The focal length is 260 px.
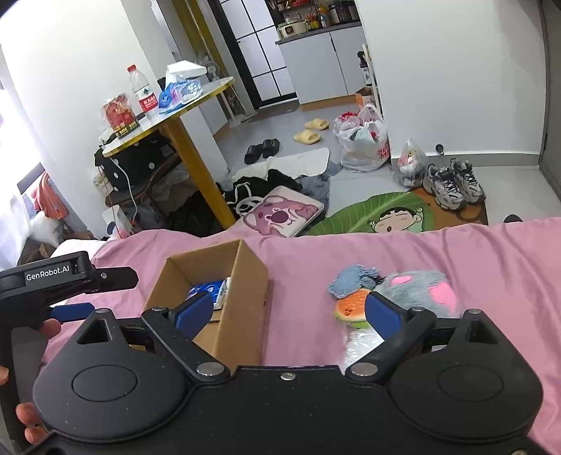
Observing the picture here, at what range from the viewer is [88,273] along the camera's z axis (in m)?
0.14

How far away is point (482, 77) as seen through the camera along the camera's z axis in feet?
2.51

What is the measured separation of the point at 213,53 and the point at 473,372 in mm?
3272

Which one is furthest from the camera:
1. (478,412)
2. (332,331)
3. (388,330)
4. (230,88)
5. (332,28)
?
(230,88)

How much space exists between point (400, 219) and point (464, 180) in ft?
1.10

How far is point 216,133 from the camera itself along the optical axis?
8.288 feet

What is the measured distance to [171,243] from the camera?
57.0 cm

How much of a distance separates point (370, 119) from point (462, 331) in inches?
54.67

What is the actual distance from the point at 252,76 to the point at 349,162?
208.7cm

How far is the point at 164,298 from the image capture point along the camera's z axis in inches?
14.44

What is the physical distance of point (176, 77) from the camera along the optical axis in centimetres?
63.3

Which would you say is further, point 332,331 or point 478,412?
point 332,331

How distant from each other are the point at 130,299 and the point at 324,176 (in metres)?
1.15

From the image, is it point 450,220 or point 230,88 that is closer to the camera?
point 450,220

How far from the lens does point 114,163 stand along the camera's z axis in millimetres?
1067

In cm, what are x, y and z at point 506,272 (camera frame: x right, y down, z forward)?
(29.3, 5.3, 25.7)

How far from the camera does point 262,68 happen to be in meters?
2.53

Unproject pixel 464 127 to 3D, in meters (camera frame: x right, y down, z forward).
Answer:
(0.847, -0.505, 0.978)

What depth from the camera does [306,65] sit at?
198.7 cm

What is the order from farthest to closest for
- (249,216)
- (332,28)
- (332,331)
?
(332,28) > (249,216) > (332,331)

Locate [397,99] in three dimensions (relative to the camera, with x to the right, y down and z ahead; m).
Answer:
(0.504, -0.618, 1.025)

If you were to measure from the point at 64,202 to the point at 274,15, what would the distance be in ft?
8.53

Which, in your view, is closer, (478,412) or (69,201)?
(478,412)
